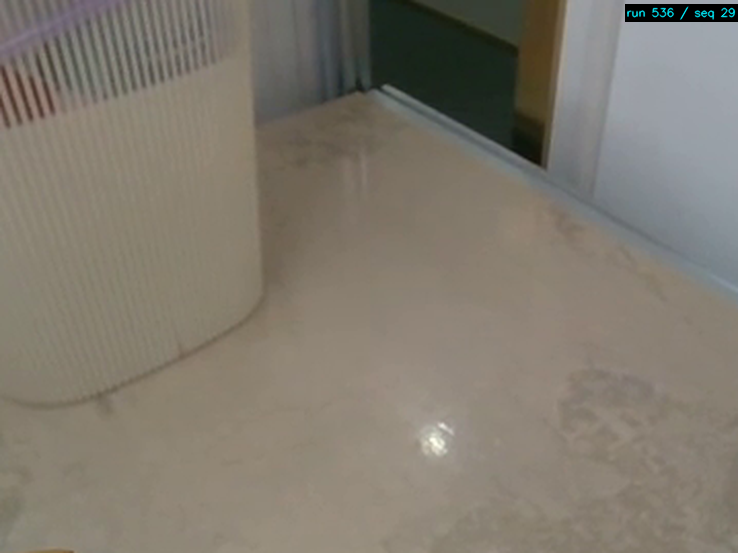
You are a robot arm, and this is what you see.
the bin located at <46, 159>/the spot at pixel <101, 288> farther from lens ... spot at pixel <101, 288>
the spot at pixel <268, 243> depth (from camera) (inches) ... 26.5
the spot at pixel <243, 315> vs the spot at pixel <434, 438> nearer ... spot at pixel <434, 438>
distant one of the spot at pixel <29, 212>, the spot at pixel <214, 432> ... spot at pixel <214, 432>
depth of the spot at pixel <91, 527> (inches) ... 18.0
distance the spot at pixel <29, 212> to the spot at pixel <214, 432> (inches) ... 6.7
